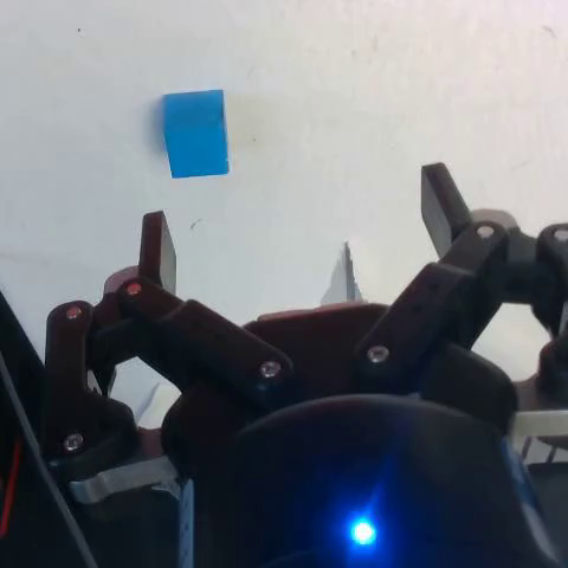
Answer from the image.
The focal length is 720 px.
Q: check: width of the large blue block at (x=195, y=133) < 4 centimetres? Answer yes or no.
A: No.
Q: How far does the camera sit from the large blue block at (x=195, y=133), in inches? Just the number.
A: 22.5
